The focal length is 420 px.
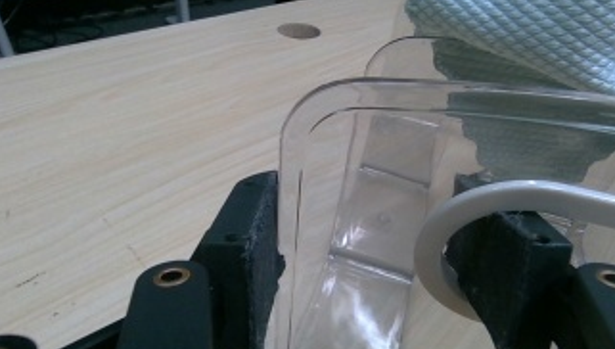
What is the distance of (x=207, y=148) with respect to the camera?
296 millimetres

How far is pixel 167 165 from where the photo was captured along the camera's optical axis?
0.914 ft

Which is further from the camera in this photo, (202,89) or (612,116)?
(202,89)

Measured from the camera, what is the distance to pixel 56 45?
6.000ft

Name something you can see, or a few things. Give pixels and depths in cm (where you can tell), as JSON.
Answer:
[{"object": "pale blue cloth", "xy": [537, 12], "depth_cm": 11.3}, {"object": "clear plastic container", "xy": [374, 234]}]

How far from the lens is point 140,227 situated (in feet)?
0.775

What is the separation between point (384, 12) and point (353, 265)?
1.404 ft

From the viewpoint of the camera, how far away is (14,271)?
20.9 centimetres

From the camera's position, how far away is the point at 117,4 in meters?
2.107

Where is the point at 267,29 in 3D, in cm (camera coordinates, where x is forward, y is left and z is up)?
(47.2, 4.5, 16.3)

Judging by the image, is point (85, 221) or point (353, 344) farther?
point (85, 221)

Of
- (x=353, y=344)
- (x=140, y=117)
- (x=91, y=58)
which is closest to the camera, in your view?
(x=353, y=344)

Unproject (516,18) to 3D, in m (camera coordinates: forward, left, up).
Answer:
(0.116, -0.060, 0.045)

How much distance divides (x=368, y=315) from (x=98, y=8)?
2303 mm

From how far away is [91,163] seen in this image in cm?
27.5

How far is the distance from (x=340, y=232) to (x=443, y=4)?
0.143 m

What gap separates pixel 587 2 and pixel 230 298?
115mm

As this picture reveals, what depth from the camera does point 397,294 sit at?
8.16 inches
